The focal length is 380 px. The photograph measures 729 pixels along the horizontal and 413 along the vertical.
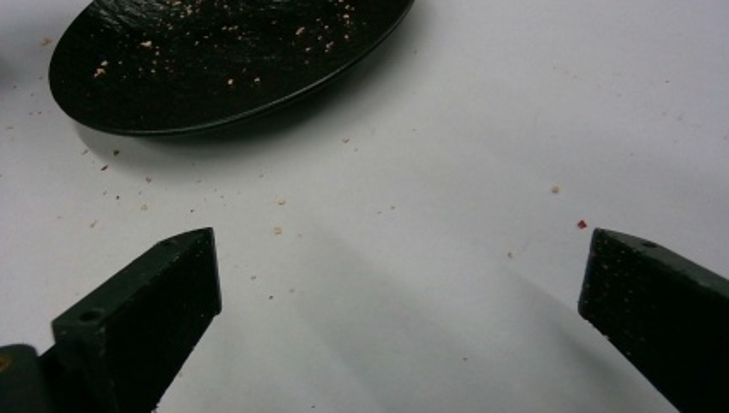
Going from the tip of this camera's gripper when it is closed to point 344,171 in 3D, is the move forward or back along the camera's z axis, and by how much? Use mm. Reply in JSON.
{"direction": "forward", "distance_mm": 42}

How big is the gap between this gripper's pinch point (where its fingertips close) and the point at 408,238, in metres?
0.021

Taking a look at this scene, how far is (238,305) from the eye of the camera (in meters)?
0.129

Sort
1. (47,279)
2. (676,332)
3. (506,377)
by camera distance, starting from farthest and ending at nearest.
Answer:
1. (47,279)
2. (506,377)
3. (676,332)

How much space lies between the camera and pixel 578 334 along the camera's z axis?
105 millimetres

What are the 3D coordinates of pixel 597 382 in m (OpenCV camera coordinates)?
(0.062, 0.047, 0.098)

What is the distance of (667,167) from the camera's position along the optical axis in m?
0.130

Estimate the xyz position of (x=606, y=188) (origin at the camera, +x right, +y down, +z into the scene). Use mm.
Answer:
(85, -6, 129)

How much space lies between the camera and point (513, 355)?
0.106 m

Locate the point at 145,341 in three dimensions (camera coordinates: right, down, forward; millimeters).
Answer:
(-37, 23, 63)

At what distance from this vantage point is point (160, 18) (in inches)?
9.25

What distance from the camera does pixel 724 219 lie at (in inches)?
4.58

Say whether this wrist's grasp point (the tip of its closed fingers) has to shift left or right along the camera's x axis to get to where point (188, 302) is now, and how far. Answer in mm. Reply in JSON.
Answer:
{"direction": "left", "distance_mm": 45}

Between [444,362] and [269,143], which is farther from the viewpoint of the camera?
[269,143]

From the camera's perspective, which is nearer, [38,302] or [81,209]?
[38,302]

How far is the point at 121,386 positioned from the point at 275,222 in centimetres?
9.0

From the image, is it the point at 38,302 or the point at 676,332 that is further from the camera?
the point at 38,302

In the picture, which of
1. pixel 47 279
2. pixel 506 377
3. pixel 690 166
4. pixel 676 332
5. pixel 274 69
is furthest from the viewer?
pixel 274 69

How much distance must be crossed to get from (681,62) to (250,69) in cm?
19.3

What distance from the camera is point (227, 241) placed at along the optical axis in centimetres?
14.4

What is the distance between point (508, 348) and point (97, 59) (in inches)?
9.85

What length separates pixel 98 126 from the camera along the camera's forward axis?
16.2 centimetres

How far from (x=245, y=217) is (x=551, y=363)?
0.117 meters

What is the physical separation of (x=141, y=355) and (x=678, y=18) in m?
0.239

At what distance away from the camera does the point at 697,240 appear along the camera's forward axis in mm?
114

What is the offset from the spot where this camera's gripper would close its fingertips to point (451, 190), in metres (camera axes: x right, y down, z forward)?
(0.024, -0.012, 0.028)

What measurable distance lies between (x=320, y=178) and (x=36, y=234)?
0.424 ft
